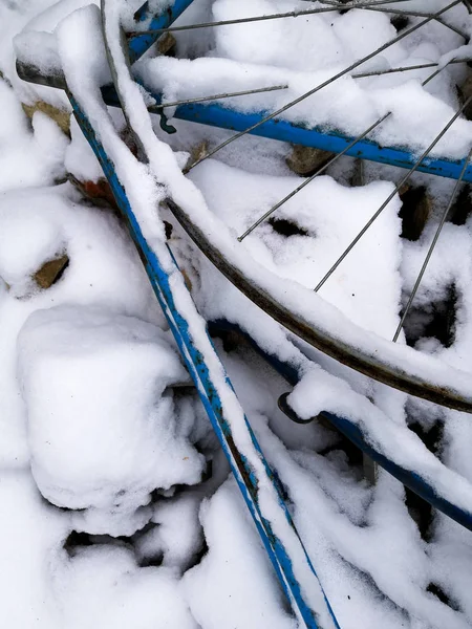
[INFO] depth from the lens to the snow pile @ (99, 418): 22.8 in
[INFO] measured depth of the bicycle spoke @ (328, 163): 22.5 in
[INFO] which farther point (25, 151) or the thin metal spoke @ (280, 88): Point (25, 151)
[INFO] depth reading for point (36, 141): 27.9 in
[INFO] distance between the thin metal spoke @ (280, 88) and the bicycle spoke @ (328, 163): 2.8 in
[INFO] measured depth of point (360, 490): 24.9 in
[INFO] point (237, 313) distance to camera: 24.2 in
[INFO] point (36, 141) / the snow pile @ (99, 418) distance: 11.7 in
